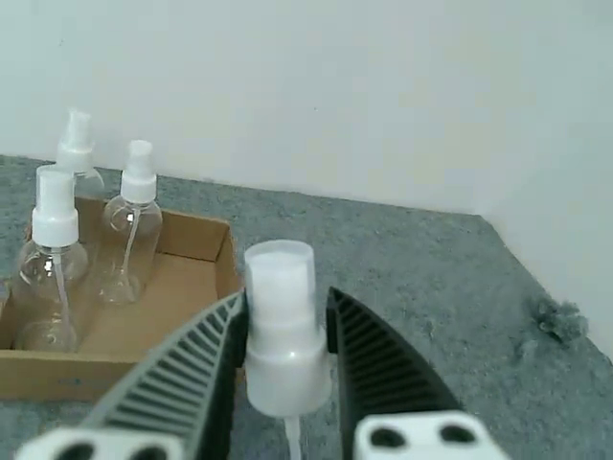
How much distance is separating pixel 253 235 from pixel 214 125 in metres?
0.149

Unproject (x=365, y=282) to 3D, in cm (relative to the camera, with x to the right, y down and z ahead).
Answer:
(7.2, 6.2, 51.7)

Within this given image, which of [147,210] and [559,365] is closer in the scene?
[147,210]

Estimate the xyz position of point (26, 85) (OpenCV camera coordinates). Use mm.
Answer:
(-273, -141, 424)

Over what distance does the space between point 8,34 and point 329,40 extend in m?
0.321

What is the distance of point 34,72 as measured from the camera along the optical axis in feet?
1.375

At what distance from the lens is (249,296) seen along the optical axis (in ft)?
0.402

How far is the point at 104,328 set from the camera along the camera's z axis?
1.128ft

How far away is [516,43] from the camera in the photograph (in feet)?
1.913

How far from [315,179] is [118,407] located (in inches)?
23.18

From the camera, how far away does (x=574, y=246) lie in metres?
0.645

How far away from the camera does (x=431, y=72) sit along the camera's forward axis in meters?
0.578

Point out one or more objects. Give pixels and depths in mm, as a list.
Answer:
- white wall [383, 96]: 586 mm

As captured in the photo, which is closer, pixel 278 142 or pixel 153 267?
pixel 153 267

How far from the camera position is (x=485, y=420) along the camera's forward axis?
43.9 cm

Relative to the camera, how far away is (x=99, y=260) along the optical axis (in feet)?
1.219

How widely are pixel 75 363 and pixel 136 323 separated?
0.242 ft

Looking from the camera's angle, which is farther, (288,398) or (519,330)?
(519,330)
